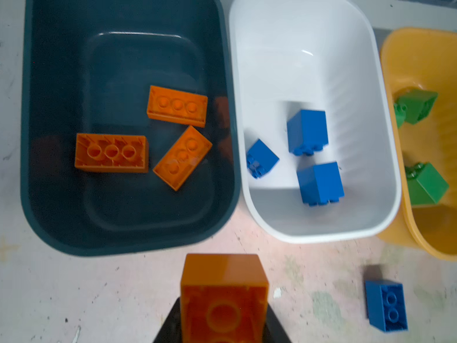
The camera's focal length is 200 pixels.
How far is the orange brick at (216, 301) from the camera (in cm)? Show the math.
Actual size ≈ 3.1 cm
Edge pixels: (180, 301), (267, 301)
Apparent size = 267 - 180 = 87 px
Depth = focal length · actual size / apparent size = 200 · 3.1 / 87 = 7.1 cm
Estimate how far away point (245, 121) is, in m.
0.242
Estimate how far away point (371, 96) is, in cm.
21.3
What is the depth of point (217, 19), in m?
0.189
